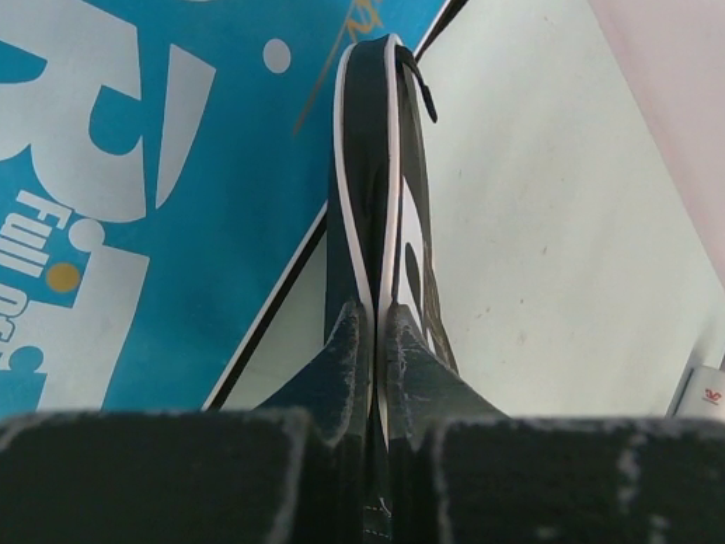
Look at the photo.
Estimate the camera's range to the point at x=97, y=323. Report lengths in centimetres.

23.4 cm.

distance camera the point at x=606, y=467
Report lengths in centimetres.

3.2 cm.

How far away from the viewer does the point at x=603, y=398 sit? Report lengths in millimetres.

613 mm.

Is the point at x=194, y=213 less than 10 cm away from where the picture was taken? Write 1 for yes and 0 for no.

0

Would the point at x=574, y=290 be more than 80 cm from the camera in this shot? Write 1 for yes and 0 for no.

0

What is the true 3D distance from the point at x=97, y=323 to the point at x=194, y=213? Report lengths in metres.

0.062 m.

